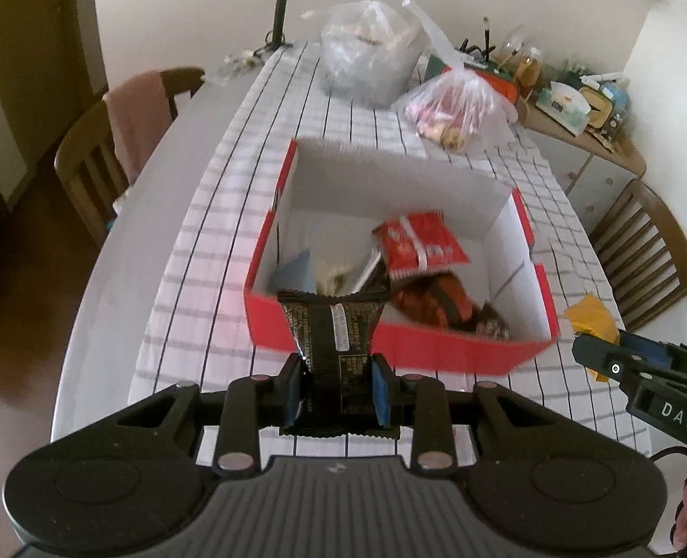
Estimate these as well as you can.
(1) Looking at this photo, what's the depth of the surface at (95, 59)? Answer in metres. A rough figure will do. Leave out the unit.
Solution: 1.57
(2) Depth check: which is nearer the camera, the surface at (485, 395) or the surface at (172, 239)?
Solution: surface at (485, 395)
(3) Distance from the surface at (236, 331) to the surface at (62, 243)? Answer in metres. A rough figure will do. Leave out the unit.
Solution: 1.51
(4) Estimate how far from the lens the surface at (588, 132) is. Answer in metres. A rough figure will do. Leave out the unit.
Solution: 0.82
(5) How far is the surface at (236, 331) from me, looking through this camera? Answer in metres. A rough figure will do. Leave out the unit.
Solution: 0.33
